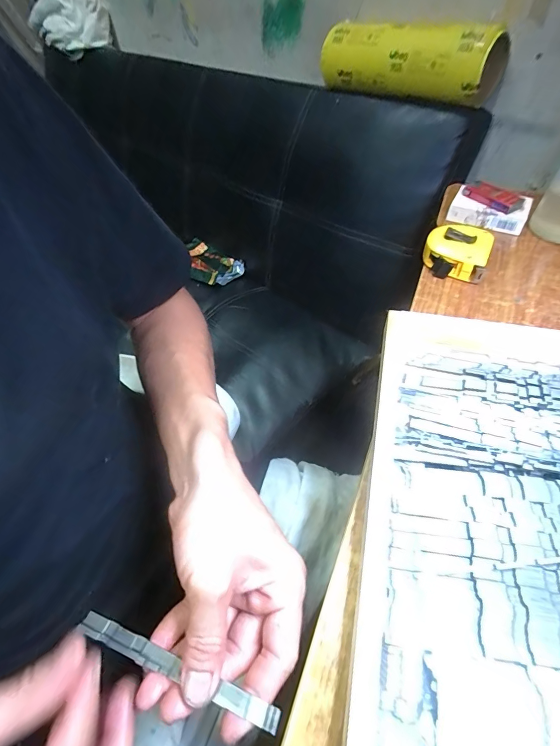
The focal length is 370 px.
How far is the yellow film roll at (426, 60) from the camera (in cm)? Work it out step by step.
Edges: (321, 48), (506, 67)
Physical span ≈ 32.6 cm
Span in the image = √((506 − 321)² + (67 − 48)²) = 186 px
Depth = focal length × physical span ÷ span in the image = 370 × 32.6 ÷ 186 = 64.8 cm
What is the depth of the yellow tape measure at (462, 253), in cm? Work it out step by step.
Edges: (422, 253), (490, 253)
Physical span ≈ 7.7 cm
Span in the image = 490 − 422 = 68 px
Depth = focal length × physical span ÷ span in the image = 370 × 7.7 ÷ 68 = 41.9 cm
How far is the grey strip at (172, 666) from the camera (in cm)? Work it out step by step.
Edges: (82, 621), (278, 724)
Physical span ≈ 13.1 cm
Span in the image = √((278 − 82)² + (724 − 621)²) = 221 px
Depth = focal length × physical span ÷ span in the image = 370 × 13.1 ÷ 221 = 21.9 cm
